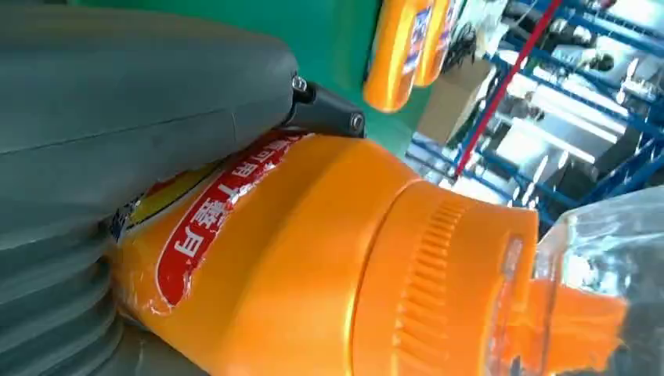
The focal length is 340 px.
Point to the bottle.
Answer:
(313, 259)

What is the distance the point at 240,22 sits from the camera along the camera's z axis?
0.290 meters
